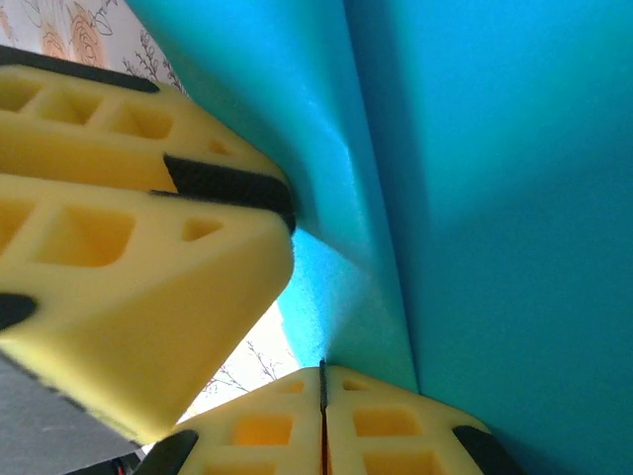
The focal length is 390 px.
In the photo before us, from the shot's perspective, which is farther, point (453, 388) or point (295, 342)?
point (295, 342)

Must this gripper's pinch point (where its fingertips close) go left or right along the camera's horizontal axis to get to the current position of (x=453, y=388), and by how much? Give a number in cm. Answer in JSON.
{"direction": "right", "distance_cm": 2.2}

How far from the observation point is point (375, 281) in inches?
2.61

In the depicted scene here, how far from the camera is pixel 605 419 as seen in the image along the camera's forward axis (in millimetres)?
49

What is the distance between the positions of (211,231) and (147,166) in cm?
1.8

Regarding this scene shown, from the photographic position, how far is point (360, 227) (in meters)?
0.06

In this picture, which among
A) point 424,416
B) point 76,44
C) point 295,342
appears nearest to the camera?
point 424,416

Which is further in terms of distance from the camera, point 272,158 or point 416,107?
point 272,158

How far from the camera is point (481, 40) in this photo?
44 millimetres

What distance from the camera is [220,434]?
2.40 inches

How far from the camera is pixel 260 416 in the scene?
7.0 centimetres

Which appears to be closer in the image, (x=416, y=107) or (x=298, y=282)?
(x=416, y=107)

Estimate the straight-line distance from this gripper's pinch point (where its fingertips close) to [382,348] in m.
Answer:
0.03

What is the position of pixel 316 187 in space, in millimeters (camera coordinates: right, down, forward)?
(-1, -9, 67)

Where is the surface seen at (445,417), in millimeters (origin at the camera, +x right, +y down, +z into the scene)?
(21, 31, 65)

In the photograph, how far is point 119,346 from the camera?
46 mm

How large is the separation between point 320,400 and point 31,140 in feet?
0.22

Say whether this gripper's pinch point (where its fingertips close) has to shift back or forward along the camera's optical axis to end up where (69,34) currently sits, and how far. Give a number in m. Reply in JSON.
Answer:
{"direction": "forward", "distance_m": 0.048}

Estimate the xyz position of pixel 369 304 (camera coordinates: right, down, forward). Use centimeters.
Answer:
(0.9, 1.2, 7.0)

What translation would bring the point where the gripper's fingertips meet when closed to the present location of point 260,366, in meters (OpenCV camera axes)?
(-0.019, 0.005, 0.026)

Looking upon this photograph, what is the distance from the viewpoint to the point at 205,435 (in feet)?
0.20

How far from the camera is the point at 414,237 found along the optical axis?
0.06 meters

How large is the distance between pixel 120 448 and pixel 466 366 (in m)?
0.06

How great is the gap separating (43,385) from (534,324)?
0.06 m

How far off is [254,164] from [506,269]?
0.147ft

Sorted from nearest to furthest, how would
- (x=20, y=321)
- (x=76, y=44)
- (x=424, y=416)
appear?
(x=20, y=321), (x=424, y=416), (x=76, y=44)

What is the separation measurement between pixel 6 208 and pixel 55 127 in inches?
0.72
